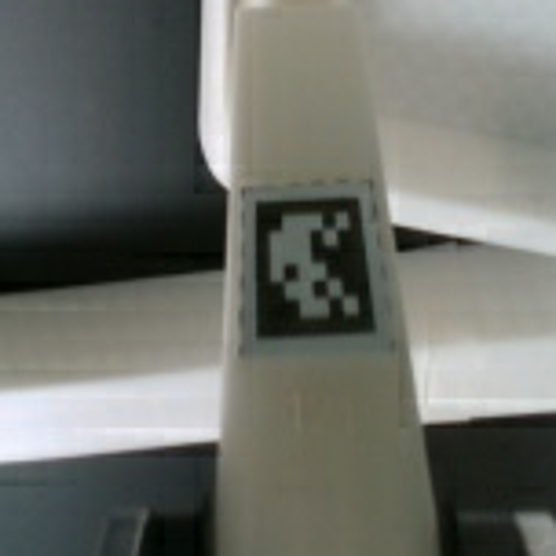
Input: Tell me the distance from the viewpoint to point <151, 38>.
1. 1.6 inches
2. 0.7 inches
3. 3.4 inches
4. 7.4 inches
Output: 4
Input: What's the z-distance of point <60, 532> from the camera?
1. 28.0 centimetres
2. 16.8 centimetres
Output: 1
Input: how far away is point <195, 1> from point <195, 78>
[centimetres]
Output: 1.6 centimetres.
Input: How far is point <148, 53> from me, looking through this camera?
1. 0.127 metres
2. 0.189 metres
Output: 2
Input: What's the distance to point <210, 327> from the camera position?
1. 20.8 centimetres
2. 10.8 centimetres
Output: 1
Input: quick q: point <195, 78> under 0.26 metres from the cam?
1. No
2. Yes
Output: 2
